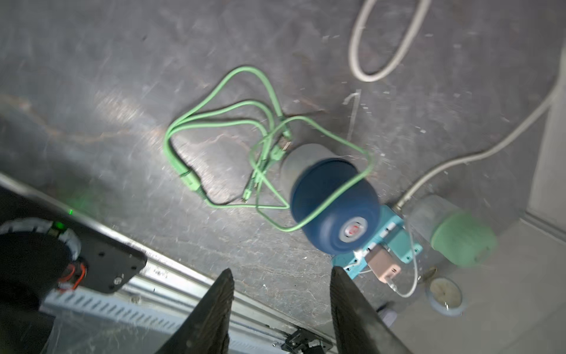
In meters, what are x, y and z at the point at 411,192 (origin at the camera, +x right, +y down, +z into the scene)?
(0.253, 0.043, 0.387)

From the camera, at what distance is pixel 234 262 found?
12.63 inches

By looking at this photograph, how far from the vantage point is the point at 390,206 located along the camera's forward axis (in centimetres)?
38.9

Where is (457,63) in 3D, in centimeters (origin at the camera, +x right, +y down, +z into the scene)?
(25.5, -14.4, 28.8)

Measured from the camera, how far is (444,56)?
0.903 feet

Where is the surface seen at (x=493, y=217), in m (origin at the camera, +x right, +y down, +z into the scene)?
(0.611, 0.133, 0.573)

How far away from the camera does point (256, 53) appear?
0.663 feet

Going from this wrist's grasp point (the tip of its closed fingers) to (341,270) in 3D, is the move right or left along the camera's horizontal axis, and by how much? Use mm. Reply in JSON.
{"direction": "right", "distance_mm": 27}

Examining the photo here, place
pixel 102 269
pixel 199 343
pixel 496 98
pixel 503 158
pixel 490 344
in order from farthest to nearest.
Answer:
1. pixel 490 344
2. pixel 503 158
3. pixel 496 98
4. pixel 102 269
5. pixel 199 343

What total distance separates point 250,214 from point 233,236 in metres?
0.043

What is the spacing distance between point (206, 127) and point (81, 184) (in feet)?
0.451

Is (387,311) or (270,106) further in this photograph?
(387,311)

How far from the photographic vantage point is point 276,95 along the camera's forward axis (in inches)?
8.94

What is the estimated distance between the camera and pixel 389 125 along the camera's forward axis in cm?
29.8

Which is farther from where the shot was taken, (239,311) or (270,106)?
(239,311)

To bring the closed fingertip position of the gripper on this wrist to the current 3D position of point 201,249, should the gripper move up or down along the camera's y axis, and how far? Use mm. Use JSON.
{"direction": "down", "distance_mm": 59}

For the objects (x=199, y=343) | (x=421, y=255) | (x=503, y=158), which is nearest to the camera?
(x=199, y=343)

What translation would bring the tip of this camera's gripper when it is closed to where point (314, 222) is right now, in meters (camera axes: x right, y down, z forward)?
(0.030, -0.004, 0.088)

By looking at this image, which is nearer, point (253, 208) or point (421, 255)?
point (253, 208)

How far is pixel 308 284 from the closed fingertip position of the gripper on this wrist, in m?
0.371

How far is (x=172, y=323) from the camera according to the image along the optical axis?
33.5 centimetres

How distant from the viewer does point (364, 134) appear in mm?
291

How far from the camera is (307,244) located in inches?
14.20

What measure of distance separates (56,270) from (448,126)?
0.562 metres

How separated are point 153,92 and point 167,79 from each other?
0.018 meters

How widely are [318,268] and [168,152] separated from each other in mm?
344

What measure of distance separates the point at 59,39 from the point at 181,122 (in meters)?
0.100
